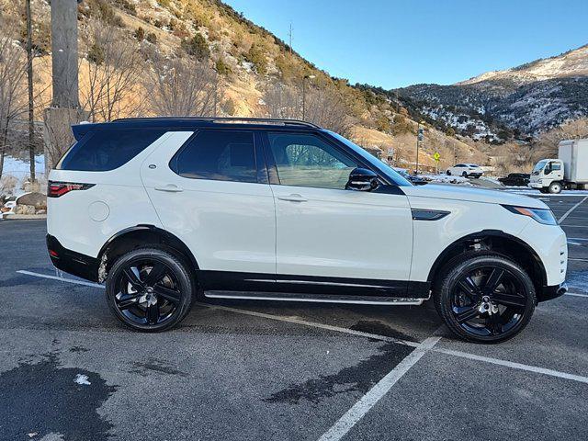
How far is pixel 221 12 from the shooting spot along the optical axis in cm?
7069

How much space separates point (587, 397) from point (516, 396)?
0.50 m

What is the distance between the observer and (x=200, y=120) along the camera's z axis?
4.45 meters

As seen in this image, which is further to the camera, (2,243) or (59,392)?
(2,243)

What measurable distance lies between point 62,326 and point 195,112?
17394mm

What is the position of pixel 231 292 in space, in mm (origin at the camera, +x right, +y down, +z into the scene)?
(-577, 671, 4336)

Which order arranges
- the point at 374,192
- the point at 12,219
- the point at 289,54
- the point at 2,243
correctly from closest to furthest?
the point at 374,192
the point at 2,243
the point at 12,219
the point at 289,54

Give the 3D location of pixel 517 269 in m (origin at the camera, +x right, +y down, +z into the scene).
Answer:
(1.94, 0.43, 4.04)

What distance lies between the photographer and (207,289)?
436 centimetres

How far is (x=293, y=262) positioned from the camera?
418 centimetres

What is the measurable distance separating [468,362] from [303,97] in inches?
962

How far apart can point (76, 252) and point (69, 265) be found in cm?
18

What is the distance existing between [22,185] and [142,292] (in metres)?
16.3

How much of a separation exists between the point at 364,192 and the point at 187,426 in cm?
233

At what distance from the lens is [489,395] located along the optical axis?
10.8 ft

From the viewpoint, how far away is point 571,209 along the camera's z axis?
1914cm

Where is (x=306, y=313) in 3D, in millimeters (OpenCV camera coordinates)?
(134, 1008, 5043)

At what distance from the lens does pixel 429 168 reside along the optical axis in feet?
212

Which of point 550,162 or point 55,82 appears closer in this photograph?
point 55,82

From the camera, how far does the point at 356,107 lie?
58312 mm

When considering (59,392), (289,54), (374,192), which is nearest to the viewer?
(59,392)
